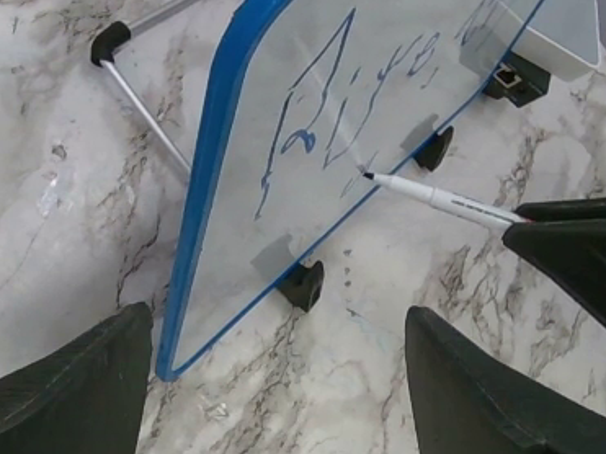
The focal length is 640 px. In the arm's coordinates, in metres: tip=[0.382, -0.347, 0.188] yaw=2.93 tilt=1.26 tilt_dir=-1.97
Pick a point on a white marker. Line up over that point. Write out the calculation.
White marker: at (458, 206)
Going straight down, the gripper lands at: (98, 388)
Error right in the picture ≈ 0.135 m
Error up in the picture ≈ 0.083 m
Picture right, in the arm's axes = (cos(yaw), sin(yaw)) = (cos(2.93), sin(2.93)) = (-0.978, 0.210)
Picture up, in the arm's axes = (-sin(yaw), cos(yaw)) = (-0.210, -0.978)
Move = error right × picture right + error up × picture up = 0.135 × (-0.978, 0.210) + 0.083 × (-0.210, -0.978) = (-0.149, -0.053) m
New position = tip + move = (0.382, -0.347) + (-0.149, -0.053) = (0.233, -0.400) m
Length of the move = √((-0.149)² + (-0.053)²) = 0.158 m
Lined up already (within 0.02 m)? 0.158 ≥ 0.02, so no
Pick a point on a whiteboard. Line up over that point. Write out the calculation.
Whiteboard: at (378, 28)
Going straight down, the gripper lands at: (98, 388)
Error right in the picture ≈ 0.022 m
Error up in the picture ≈ 0.080 m
Picture right, in the arm's axes = (cos(yaw), sin(yaw)) = (cos(2.93), sin(2.93)) = (-0.978, 0.210)
Picture up, in the arm's axes = (-sin(yaw), cos(yaw)) = (-0.210, -0.978)
Move = error right × picture right + error up × picture up = 0.022 × (-0.978, 0.210) + 0.080 × (-0.210, -0.978) = (-0.038, -0.074) m
New position = tip + move = (0.382, -0.347) + (-0.038, -0.074) = (0.344, -0.421) m
Length of the move = √((-0.038)² + (-0.074)²) = 0.083 m
Lined up already (within 0.02 m)? 0.083 ≥ 0.02, so no
